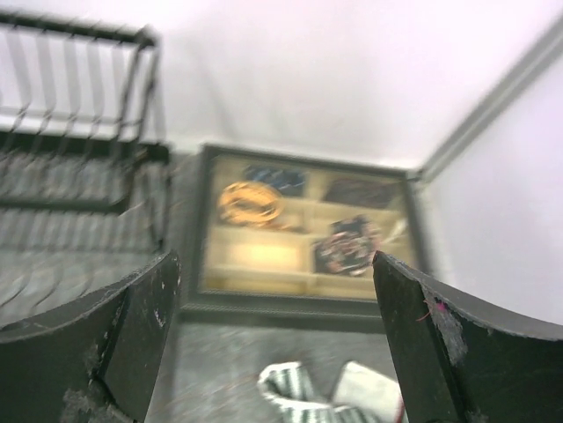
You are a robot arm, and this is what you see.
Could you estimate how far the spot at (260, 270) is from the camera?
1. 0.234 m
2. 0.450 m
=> 2
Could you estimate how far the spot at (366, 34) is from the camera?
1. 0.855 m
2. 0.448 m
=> 2
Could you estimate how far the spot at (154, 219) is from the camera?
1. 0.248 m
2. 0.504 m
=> 2
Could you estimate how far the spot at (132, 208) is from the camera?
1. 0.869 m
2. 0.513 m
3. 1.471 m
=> 2
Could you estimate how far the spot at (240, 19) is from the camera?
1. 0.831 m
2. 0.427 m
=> 2
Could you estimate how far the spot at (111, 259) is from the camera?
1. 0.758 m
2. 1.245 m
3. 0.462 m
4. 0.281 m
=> 3
